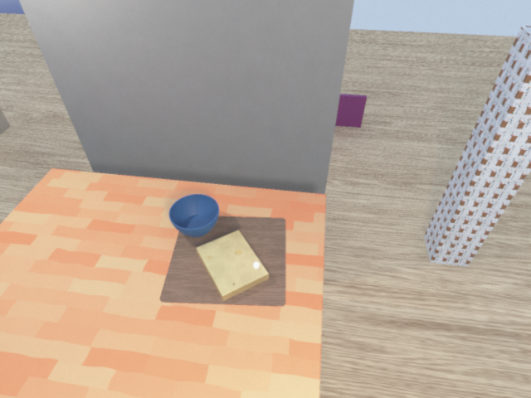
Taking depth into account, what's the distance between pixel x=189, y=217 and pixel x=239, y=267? approx. 24.9 cm
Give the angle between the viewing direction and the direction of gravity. approx. 46 deg
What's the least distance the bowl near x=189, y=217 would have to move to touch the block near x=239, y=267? approx. 3.1 cm
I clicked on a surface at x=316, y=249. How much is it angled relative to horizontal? approx. 0 deg
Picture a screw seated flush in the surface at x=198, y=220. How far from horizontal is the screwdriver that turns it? approx. 90 deg
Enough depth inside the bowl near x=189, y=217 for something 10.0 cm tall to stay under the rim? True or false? false
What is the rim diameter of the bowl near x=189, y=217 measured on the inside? approx. 13.3 cm
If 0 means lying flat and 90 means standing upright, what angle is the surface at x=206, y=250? approx. 0 deg
